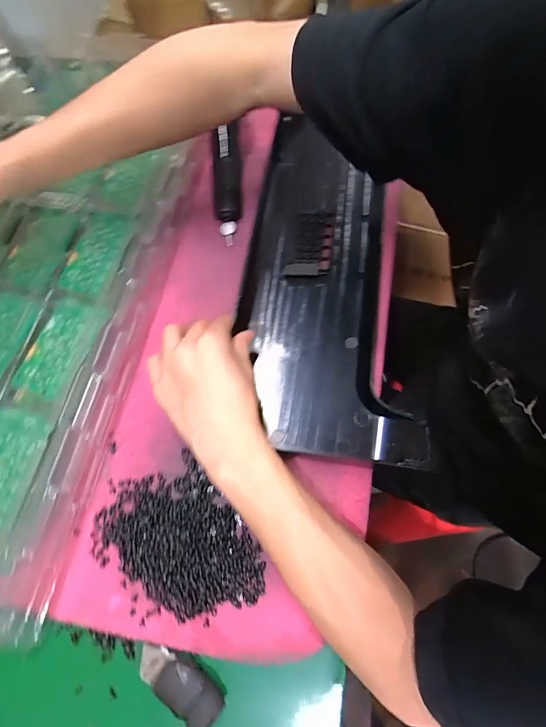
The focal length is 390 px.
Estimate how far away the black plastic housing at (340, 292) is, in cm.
40.8
